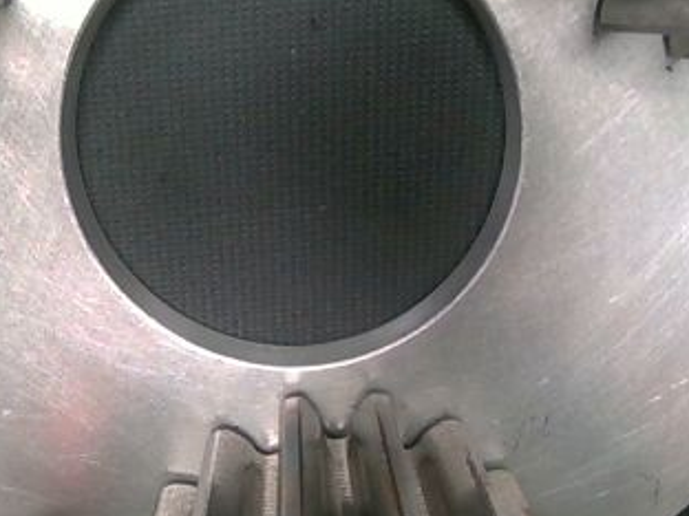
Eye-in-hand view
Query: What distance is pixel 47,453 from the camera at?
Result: 0.101m.
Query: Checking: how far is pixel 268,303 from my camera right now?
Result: 0.104m.
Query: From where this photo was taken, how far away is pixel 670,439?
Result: 0.107m.
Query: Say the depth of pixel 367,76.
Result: 0.098m.
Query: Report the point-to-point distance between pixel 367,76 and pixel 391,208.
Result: 0.016m.
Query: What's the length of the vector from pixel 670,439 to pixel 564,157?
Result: 0.040m.
